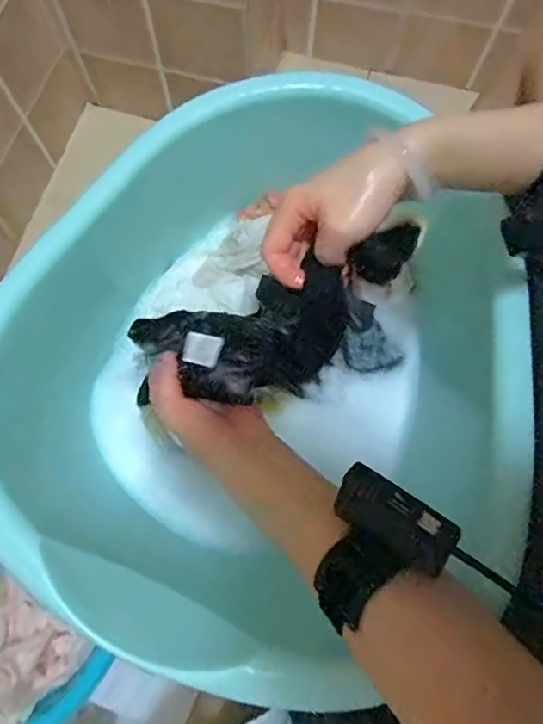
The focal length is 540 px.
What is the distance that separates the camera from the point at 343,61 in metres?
0.957

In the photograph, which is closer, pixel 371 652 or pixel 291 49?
pixel 371 652

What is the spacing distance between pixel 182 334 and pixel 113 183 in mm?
195

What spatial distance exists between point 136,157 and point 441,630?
47.1 cm

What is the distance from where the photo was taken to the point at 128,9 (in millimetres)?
682

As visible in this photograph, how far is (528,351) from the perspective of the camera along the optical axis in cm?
48.0

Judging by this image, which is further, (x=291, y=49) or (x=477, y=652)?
(x=291, y=49)

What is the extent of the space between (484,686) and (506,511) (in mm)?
144

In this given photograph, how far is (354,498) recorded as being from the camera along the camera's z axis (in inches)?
14.15

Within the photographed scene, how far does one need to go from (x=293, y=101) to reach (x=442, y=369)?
348 mm

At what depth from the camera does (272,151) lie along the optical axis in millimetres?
594

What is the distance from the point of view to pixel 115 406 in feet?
2.080

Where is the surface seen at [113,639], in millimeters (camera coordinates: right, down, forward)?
(-106, 179, 381)

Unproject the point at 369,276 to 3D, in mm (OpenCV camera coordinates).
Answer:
(83, -76, 461)

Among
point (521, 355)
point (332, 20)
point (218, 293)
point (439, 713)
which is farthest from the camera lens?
point (332, 20)

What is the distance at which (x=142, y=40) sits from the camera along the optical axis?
2.409 ft

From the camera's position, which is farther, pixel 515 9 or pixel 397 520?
pixel 515 9

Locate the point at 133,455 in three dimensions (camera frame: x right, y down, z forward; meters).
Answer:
(-0.159, 0.102, 0.629)

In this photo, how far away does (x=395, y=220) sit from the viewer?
1.425ft

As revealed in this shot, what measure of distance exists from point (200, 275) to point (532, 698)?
0.510 meters

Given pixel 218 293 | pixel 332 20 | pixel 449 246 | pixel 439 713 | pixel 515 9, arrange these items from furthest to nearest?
pixel 332 20 → pixel 515 9 → pixel 218 293 → pixel 449 246 → pixel 439 713

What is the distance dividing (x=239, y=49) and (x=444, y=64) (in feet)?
1.344

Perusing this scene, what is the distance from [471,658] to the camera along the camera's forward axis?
339 mm
